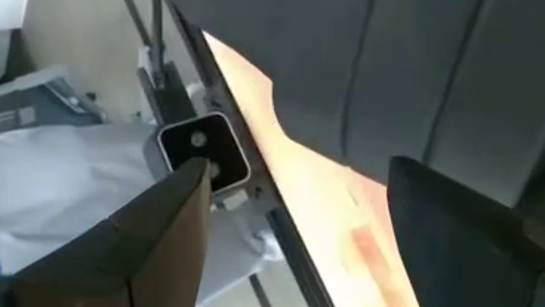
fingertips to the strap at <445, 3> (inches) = 2.0
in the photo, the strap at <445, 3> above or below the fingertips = above
